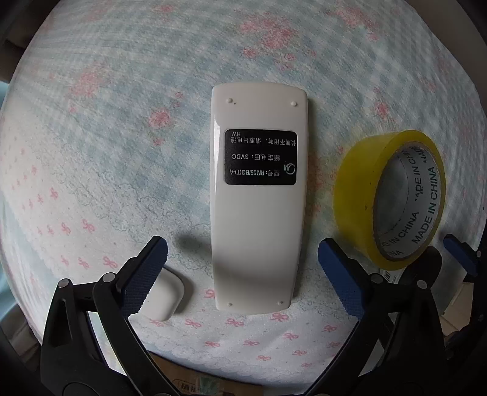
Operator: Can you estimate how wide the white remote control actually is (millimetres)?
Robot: About 53 mm
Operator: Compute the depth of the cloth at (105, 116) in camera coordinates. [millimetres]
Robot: About 105 mm
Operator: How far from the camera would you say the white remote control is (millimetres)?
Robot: About 95 mm
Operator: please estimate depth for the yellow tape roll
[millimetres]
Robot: About 119 mm
